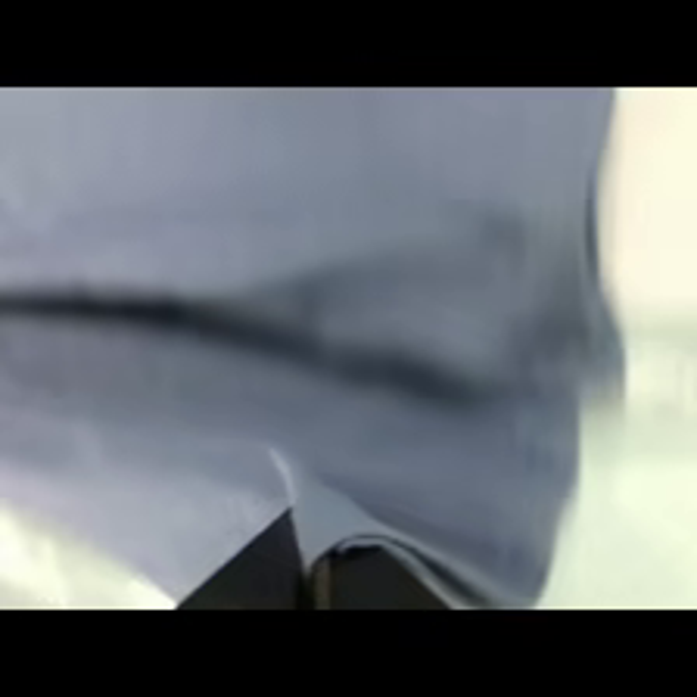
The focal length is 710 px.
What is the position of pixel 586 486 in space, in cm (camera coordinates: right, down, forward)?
(8.8, 3.1, 22.2)

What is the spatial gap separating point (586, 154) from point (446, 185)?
0.041 meters

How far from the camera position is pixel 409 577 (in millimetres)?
146

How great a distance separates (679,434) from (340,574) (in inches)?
4.39

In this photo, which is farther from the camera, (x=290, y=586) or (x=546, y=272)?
(x=546, y=272)

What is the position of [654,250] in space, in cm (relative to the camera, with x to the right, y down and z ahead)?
(9.4, -3.7, 19.1)

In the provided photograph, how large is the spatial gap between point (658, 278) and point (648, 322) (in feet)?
0.040

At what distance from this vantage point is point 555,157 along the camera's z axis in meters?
0.200

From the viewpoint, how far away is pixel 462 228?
0.221m

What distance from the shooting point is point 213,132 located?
256 mm

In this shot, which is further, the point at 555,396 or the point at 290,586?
the point at 555,396

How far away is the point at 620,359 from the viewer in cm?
20.5

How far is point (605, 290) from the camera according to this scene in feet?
0.663

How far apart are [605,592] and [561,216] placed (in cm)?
11.8

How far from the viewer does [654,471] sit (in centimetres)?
20.6

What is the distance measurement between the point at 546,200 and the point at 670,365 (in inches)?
2.26

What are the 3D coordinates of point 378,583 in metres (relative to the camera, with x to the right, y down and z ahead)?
(0.015, 0.039, 0.142)

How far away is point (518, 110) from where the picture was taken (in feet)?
0.662

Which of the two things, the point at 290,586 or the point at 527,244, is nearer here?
the point at 290,586

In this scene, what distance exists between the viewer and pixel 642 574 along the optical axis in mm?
217

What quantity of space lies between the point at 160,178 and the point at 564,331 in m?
0.158
